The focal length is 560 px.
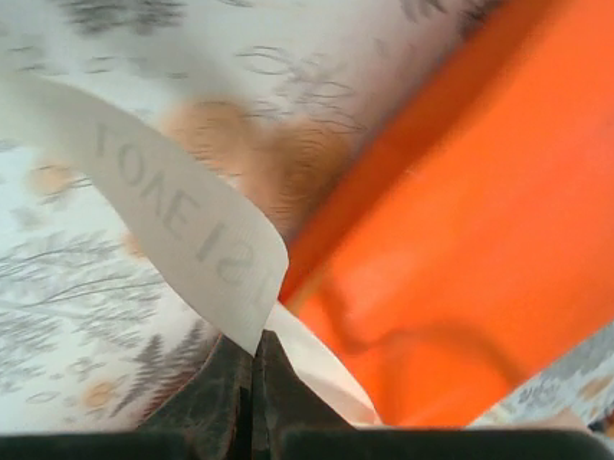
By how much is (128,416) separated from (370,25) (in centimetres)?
19.0

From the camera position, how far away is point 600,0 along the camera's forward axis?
19.5 centimetres

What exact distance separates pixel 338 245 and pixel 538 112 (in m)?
0.086

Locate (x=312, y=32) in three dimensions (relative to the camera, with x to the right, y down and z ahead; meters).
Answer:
(0.001, -0.063, 0.184)

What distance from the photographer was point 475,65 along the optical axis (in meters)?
0.201

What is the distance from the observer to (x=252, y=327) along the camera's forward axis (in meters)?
0.139

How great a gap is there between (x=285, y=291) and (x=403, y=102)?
0.283ft

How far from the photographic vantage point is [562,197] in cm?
27.4

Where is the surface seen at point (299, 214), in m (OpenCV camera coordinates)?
(-0.003, -0.006, 0.230)

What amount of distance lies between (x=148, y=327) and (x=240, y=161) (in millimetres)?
78

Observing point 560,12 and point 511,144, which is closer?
point 560,12

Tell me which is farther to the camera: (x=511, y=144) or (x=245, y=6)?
(x=511, y=144)

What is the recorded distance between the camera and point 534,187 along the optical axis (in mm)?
253

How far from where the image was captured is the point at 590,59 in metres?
0.209

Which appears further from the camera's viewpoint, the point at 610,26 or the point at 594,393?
the point at 594,393

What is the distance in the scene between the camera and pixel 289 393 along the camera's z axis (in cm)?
9.5

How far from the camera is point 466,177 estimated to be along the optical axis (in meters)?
0.221
